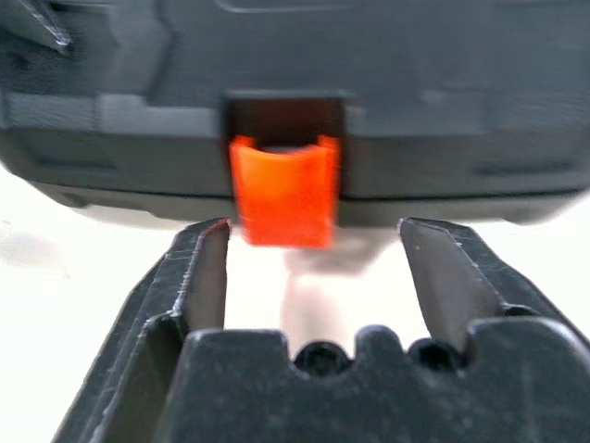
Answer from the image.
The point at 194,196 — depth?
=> 12.6cm.
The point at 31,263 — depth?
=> 14.0cm.
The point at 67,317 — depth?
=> 12.9cm.
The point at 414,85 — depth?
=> 10.3cm.
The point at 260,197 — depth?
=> 10.7cm.
